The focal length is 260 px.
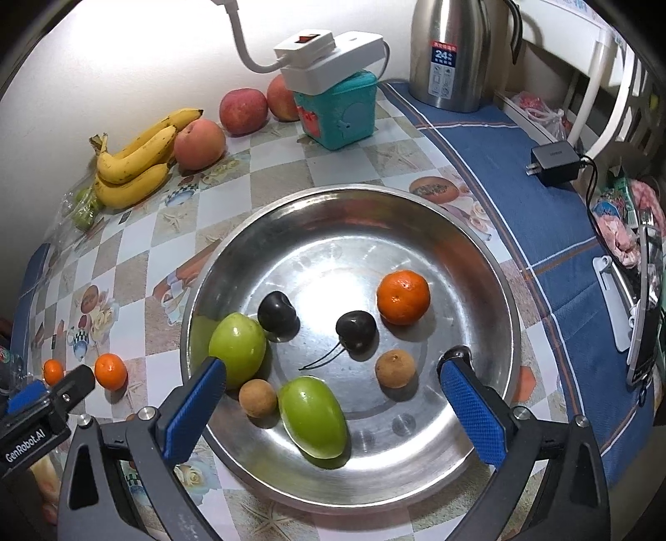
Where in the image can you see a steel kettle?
[451,49]

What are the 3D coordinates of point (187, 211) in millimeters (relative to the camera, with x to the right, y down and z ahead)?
(-166, -87, 252)

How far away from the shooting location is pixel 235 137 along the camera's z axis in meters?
0.313

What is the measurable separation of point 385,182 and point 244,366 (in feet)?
0.679

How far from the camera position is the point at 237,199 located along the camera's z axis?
24.7 centimetres

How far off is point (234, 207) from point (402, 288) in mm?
188

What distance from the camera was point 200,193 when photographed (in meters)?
0.262

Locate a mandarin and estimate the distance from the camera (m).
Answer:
[402,296], 0.154 m

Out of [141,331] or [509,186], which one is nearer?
[141,331]

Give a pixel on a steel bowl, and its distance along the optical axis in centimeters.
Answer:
[353, 192], 19.4 centimeters

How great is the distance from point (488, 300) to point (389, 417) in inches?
4.18

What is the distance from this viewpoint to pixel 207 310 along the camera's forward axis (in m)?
0.176

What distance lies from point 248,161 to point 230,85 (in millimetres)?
180

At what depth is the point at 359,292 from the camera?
0.192 meters

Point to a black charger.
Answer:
[554,160]

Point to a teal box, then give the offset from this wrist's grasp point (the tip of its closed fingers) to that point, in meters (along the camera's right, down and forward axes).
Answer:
(339,110), offset (0.007, -0.216, 0.087)

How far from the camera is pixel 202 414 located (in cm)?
8.0

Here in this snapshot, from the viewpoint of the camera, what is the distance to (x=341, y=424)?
13.5 cm

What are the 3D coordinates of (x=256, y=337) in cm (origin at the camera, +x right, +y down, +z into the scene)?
(-4.9, 3.3, 15.8)

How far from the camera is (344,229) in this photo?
0.209 meters

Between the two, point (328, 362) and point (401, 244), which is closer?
point (328, 362)

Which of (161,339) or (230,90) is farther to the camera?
(230,90)
